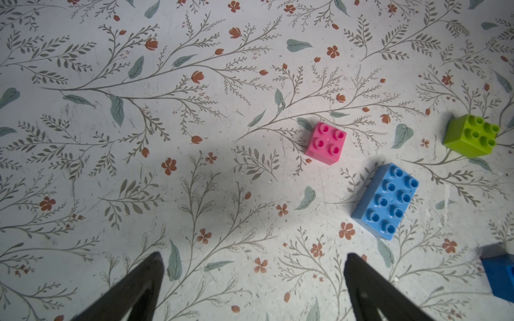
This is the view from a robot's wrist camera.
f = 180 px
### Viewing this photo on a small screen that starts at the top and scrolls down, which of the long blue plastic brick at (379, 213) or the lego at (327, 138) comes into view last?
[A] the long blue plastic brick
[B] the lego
A

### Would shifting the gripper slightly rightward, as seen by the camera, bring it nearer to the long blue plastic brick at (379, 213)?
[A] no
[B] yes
B

